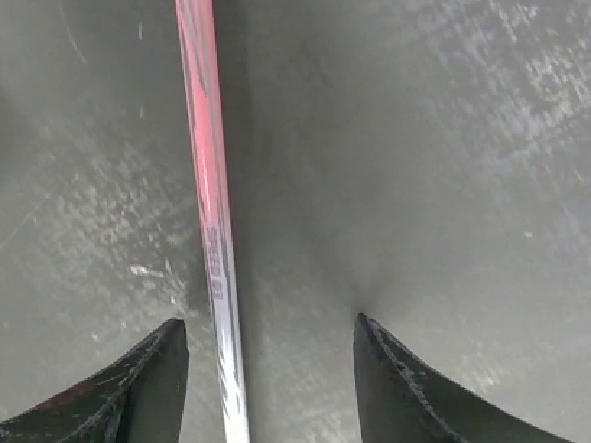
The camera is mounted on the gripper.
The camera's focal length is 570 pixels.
More than 30 cm between the camera and the surface at column 61, row 18? no
In terms of distance to the camera, which is greater: the surface at column 448, row 38 or the surface at column 281, row 373? It's the surface at column 281, row 373.
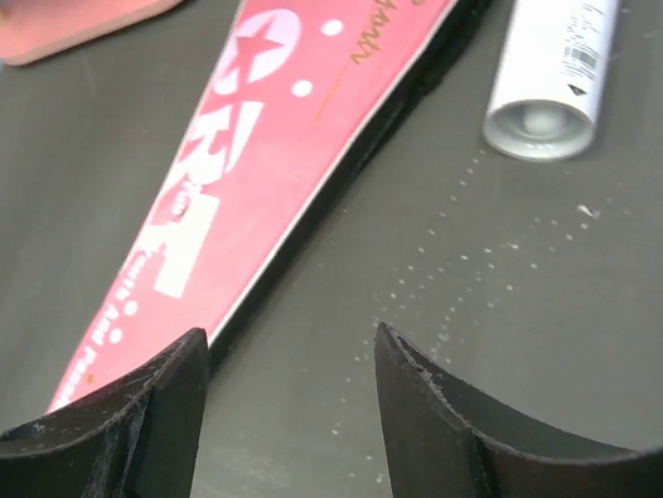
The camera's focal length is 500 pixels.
More than 60 cm between the camera and the surface at column 300, row 112? no
In terms of distance to the camera, which is greater: the surface at column 184, row 385 or the surface at column 639, row 238? It's the surface at column 639, row 238.
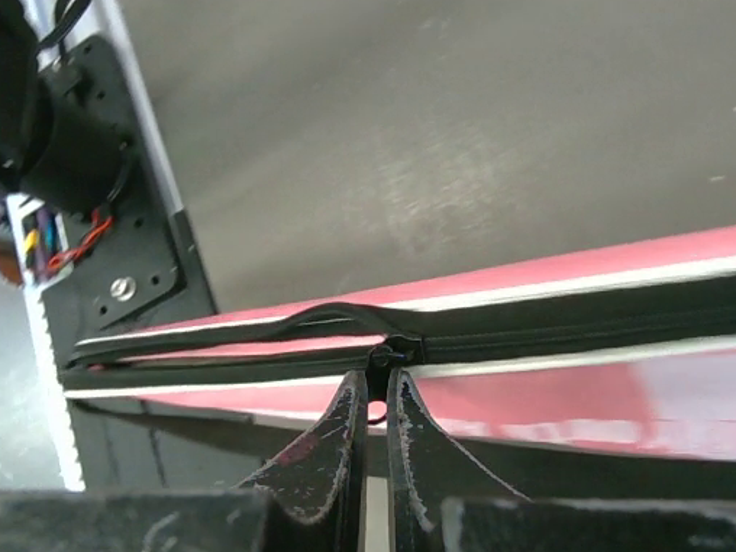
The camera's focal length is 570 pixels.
More than 6.5 cm between the camera and the surface at column 458, row 374? yes
In terms of distance to the camera, which is greater: the surface at column 255, row 6 or the surface at column 575, row 38? It's the surface at column 255, row 6.
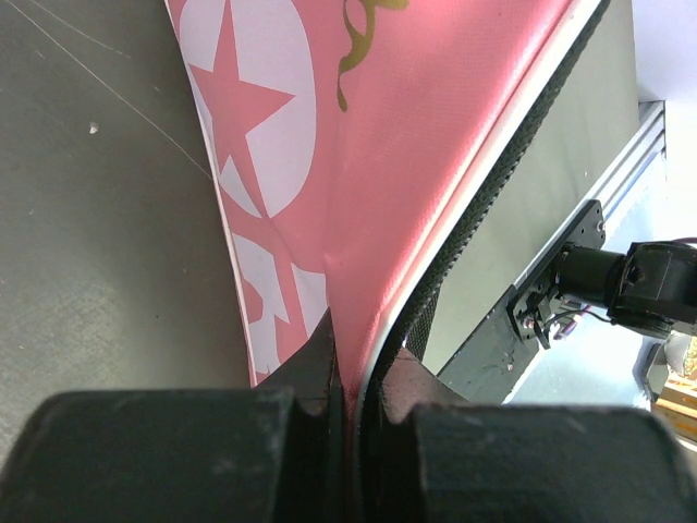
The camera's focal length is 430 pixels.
More than 34 cm between the camera and the surface at column 540, row 216? yes
In terms of distance to the camera, which is greater: the surface at column 517, row 353 or the surface at column 106, row 28? It's the surface at column 517, row 353.
